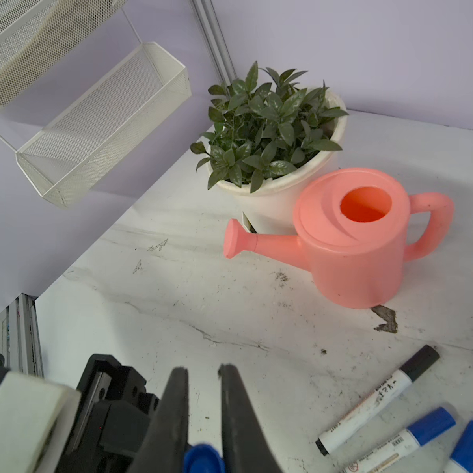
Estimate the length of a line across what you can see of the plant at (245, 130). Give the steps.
Physical size ≈ 15.4 cm
Edge pixels: (198, 154), (325, 92)
Size in pixels = √((325 - 198)² + (154 - 92)²) = 141 px
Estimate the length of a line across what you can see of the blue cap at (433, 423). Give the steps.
Physical size ≈ 3.4 cm
Edge pixels: (414, 436), (449, 414)
Size in pixels = √((449 - 414)² + (436 - 414)²) = 41 px
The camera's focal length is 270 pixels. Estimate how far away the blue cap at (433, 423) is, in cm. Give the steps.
Distance = focal length × physical size / size in pixels = 270 × 3.4 / 41 = 22.4 cm
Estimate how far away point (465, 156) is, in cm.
33.9
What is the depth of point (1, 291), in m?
0.62
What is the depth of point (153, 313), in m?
0.43
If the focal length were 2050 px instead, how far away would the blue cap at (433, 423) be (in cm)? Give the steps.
Distance = focal length × physical size / size in pixels = 2050 × 3.4 / 41 = 170.0 cm
